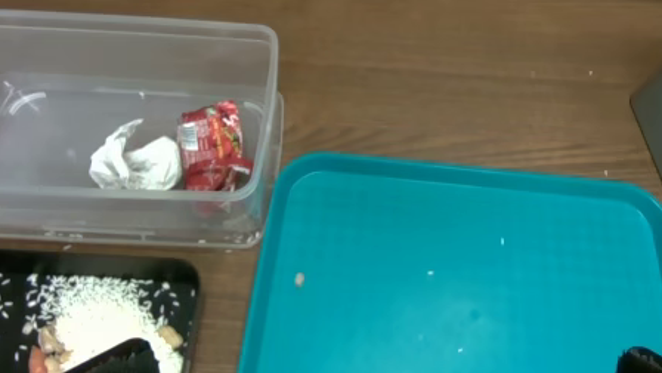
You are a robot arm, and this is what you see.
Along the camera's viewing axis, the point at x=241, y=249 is 477 mm out.
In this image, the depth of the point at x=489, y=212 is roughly 484 mm.
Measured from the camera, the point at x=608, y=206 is 484 mm away.
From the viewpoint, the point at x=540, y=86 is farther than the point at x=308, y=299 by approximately 115 mm.
